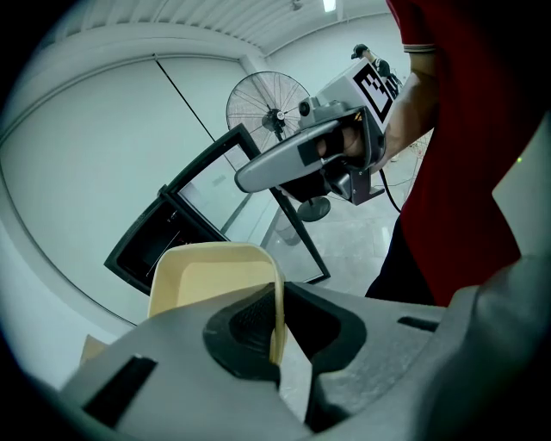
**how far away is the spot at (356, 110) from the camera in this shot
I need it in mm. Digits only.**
85

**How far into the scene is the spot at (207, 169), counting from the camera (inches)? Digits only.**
16

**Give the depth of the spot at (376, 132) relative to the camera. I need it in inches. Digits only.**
4

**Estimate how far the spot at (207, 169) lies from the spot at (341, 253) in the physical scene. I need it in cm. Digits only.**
111

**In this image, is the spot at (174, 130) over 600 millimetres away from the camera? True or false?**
true

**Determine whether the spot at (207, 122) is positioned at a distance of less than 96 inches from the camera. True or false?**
true

